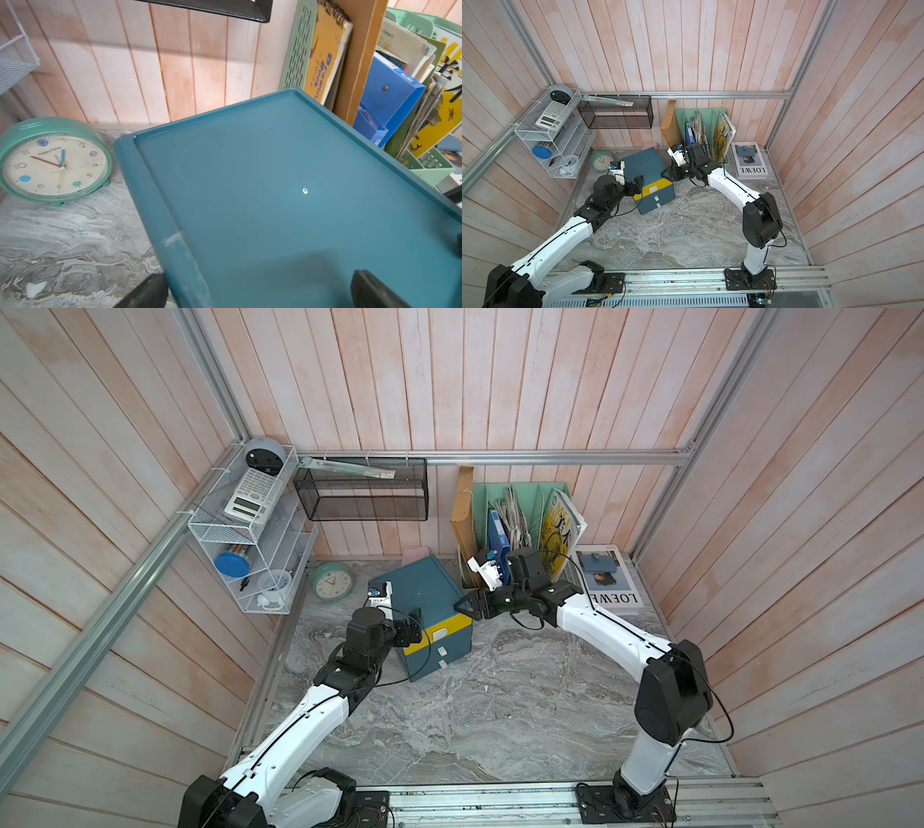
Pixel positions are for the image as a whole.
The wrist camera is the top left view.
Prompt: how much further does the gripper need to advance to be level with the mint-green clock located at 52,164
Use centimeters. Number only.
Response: 19.1

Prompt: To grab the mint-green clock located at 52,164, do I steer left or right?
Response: left

